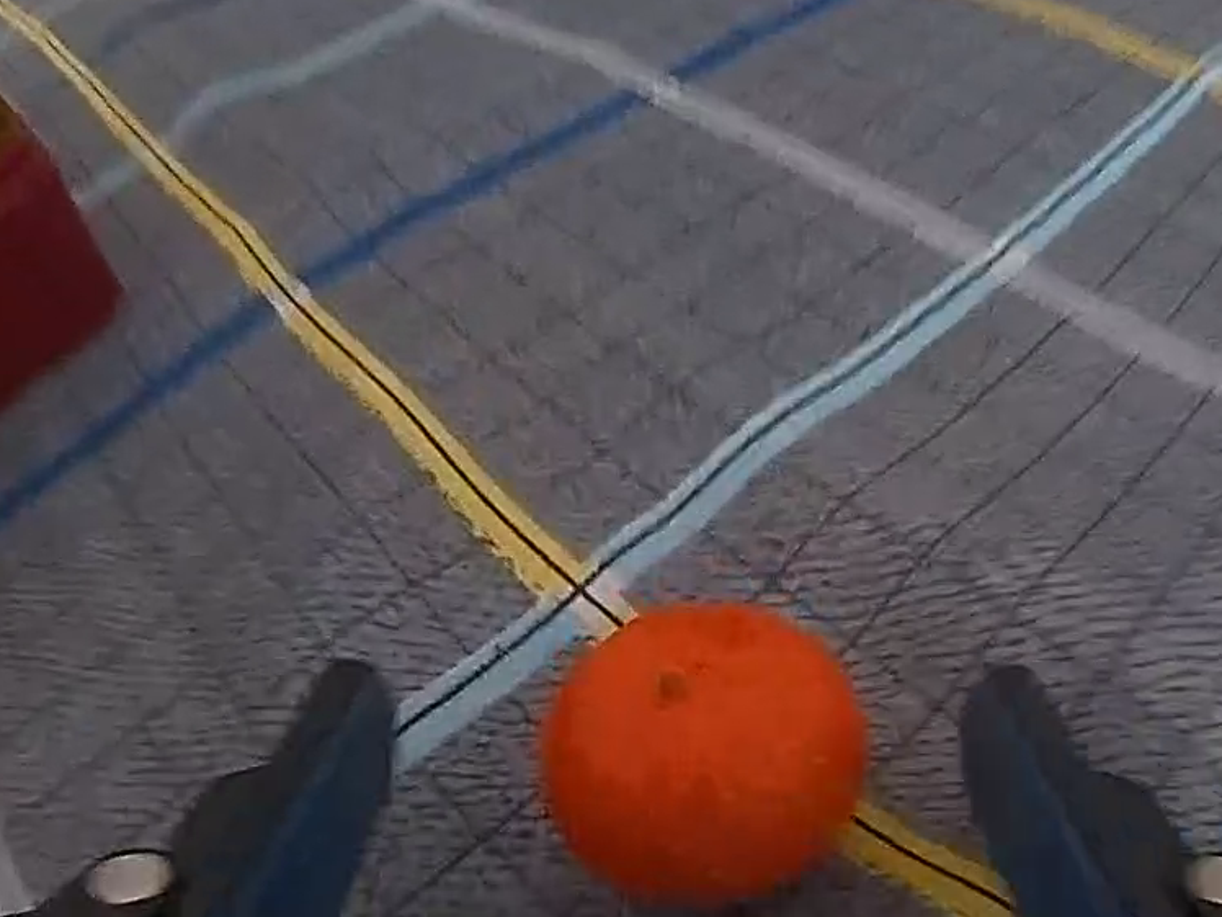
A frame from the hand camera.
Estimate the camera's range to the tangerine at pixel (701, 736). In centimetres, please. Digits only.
10.5
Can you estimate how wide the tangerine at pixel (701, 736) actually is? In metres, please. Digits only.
0.037
